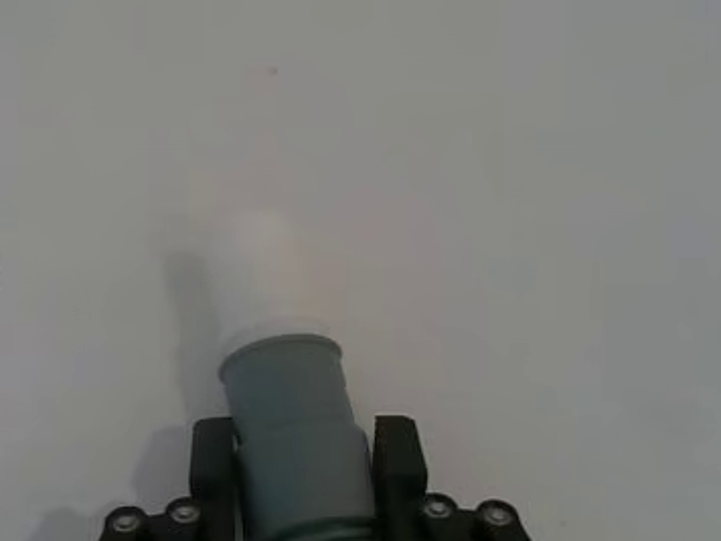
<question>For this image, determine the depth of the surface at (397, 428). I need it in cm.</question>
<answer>16.8 cm</answer>
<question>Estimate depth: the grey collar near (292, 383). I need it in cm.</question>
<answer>16.5 cm</answer>
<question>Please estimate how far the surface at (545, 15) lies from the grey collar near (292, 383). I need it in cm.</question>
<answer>10.9 cm</answer>
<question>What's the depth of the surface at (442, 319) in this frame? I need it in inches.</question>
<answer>7.1 in</answer>
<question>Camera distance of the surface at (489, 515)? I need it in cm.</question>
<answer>15.4 cm</answer>
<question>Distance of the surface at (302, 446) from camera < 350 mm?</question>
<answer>yes</answer>
